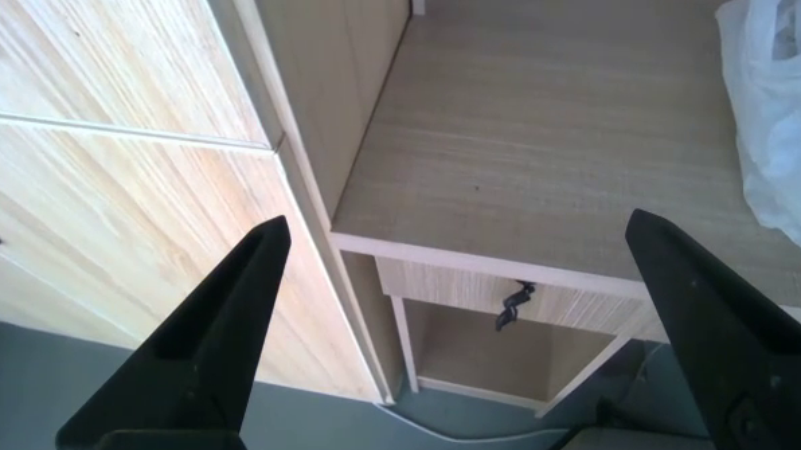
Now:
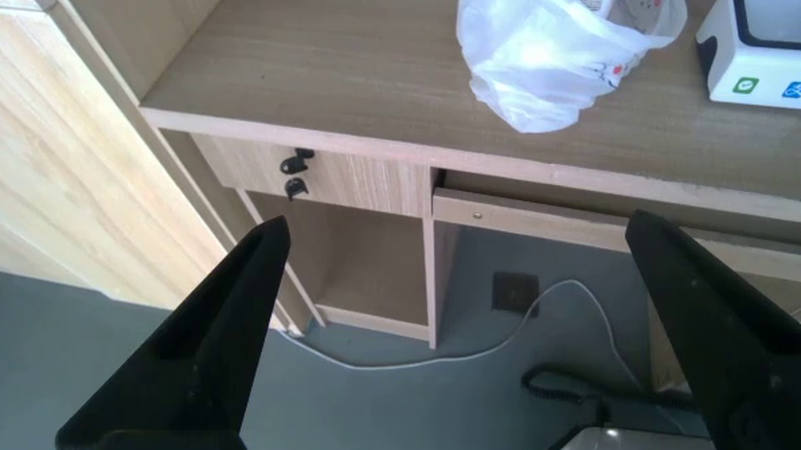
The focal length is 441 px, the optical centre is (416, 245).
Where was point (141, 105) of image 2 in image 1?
[333, 230]
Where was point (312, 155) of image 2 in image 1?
[537, 287]
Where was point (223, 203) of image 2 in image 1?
[369, 304]
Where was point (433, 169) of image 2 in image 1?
hidden
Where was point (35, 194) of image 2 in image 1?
[146, 290]
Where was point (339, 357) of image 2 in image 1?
[437, 429]
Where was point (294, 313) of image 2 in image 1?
[391, 382]
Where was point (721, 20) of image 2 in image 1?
out of view
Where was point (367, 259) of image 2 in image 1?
[468, 323]
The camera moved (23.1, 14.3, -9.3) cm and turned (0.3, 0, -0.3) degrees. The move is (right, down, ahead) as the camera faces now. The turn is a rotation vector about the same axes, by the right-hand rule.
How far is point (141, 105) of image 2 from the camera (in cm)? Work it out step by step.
Match in image 1: (333, 230)
Lens distortion: small
With the camera's turn undone = (333, 230) rotated by (-0.3, 0, 0.3) degrees = (333, 232)
Parallax in x = 333 - 141 = 192 px
Pixels from centre = 333 - 416 = -83 px
Depth = (focal length * move right - pixels from centre * move ahead) / parallax = (441 * 23.1 - (-83) * (-9.3)) / 192 = (10187.1 - 771.9) / 192 = 9415.2 / 192 = 49.0 cm
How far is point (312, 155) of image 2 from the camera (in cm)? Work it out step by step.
Match in image 1: (537, 287)
Lens distortion: small
With the camera's turn undone = (537, 287) rotated by (-0.3, 0, 0.3) degrees = (537, 290)
Parallax in x = 537 - 312 = 225 px
Pixels from centre = 537 - 416 = 121 px
Depth = (focal length * move right - pixels from centre * move ahead) / parallax = (441 * 23.1 - 121 * (-9.3)) / 225 = (10187.1 - (-1125.3)) / 225 = 11312.4 / 225 = 50.3 cm
